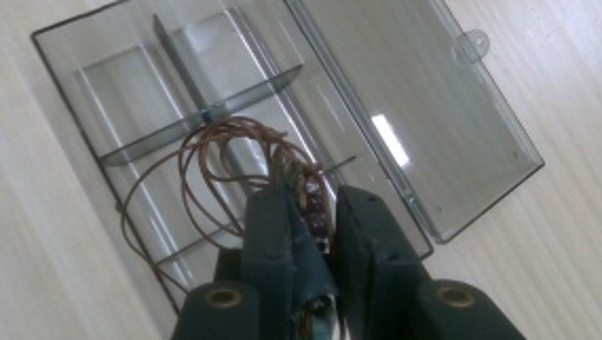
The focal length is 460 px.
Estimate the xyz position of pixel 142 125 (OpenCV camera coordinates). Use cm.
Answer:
(-8.9, -2.5, 25.2)

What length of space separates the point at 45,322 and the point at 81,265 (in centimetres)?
3.2

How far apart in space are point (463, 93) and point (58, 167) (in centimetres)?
24.9

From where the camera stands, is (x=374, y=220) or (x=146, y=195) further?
(x=146, y=195)

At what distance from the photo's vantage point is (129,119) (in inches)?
9.91

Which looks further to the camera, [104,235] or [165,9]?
[165,9]

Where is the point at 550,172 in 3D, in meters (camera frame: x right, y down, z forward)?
(0.162, 0.002, 0.312)

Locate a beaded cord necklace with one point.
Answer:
(216, 165)

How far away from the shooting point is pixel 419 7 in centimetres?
31.5

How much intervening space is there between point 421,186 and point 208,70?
0.478ft

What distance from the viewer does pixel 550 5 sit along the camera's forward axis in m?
0.344

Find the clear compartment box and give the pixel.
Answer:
(170, 98)

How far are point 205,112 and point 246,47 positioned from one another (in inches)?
1.95

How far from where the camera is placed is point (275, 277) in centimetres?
7.4

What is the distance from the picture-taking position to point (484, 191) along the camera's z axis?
29.5 centimetres

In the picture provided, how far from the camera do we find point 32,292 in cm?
21.9

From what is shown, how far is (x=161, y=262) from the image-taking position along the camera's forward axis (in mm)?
238

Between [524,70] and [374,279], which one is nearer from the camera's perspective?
[374,279]

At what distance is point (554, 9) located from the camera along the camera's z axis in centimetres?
34.4
